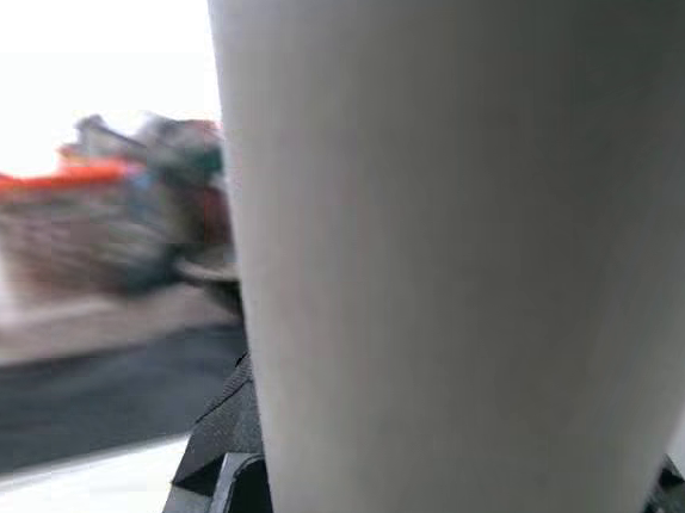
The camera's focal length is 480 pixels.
[request] Depth estimate for the spot at pixel (673,54), please.
[reply] Around 3.9 centimeters.
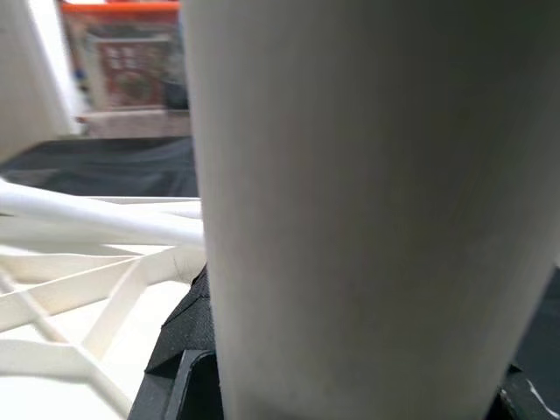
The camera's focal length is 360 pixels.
[request] Depth estimate for the spot at pixel (255,271), please.
[reply] Around 5.4 centimeters.
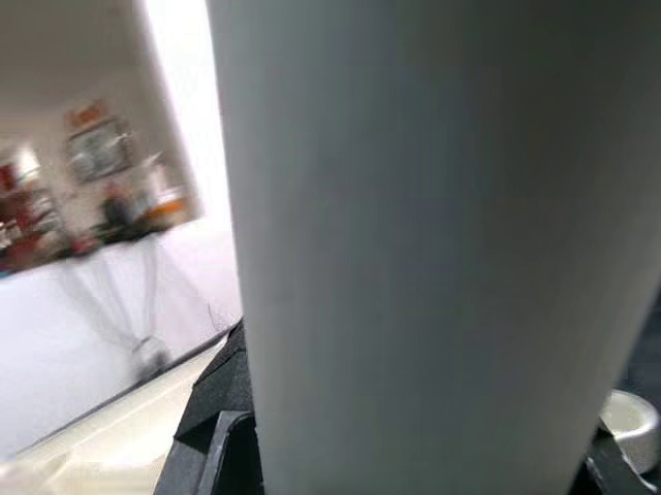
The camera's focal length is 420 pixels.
[request] Depth estimate for the spot at pixel (251,99), please.
[reply] Around 4.0 centimeters.
